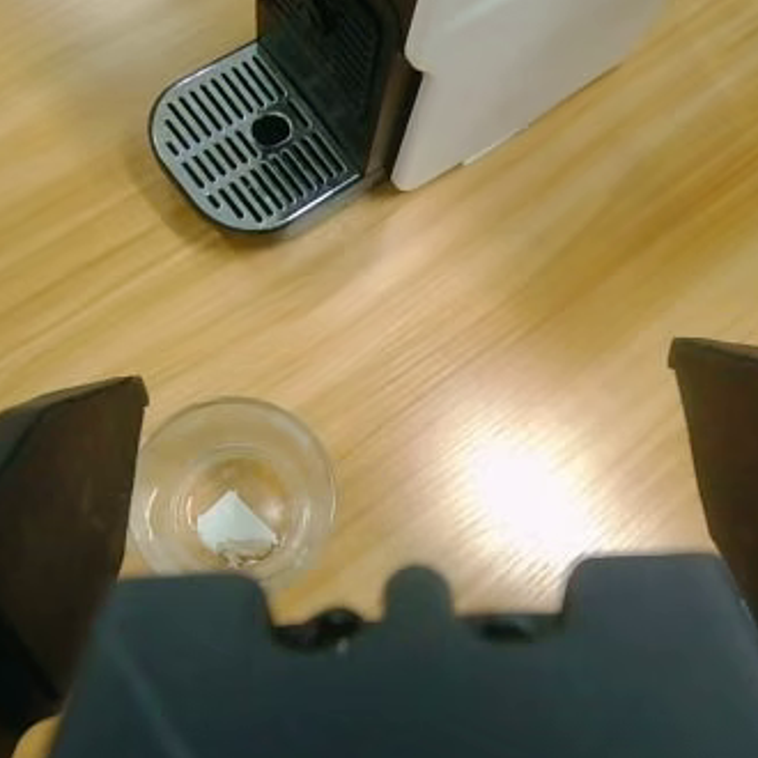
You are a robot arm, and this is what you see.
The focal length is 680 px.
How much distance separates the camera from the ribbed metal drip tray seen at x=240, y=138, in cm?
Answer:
Estimated at 32cm.
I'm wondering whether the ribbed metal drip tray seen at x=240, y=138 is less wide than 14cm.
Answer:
yes
